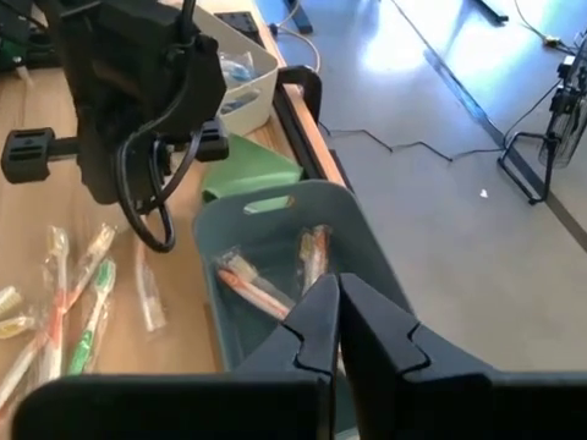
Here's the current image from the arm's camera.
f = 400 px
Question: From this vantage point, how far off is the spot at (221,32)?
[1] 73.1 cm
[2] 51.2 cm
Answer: 2

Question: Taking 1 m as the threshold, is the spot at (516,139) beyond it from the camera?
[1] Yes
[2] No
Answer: 1

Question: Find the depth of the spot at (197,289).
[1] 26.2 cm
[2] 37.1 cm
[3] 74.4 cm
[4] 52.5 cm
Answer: 2

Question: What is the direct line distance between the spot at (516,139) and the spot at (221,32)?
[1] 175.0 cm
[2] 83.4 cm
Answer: 1

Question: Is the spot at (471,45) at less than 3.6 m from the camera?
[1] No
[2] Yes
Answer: 2

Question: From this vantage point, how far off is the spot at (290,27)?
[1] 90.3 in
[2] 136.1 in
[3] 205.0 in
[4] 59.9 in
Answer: 1

